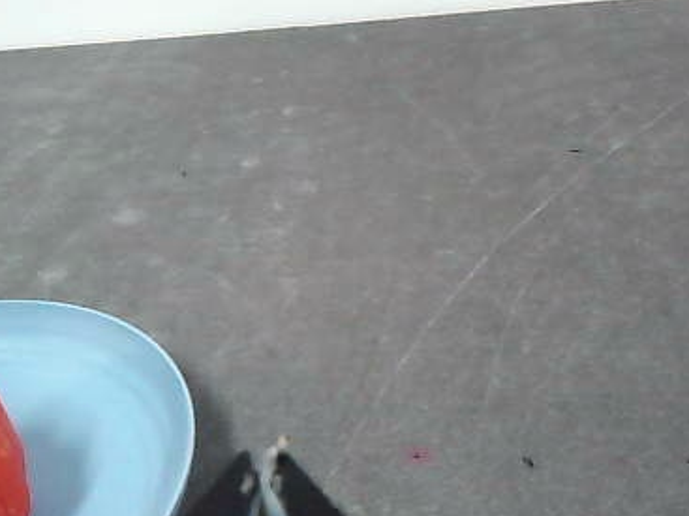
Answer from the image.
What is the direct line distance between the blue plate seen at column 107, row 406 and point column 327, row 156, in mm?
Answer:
245 mm
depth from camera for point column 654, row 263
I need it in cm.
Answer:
39 cm
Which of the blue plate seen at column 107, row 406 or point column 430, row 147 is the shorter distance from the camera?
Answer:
the blue plate seen at column 107, row 406
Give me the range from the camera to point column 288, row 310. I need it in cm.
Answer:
38 cm
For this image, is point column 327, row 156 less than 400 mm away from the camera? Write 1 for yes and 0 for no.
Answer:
0
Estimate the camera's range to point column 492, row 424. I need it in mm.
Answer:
309 mm
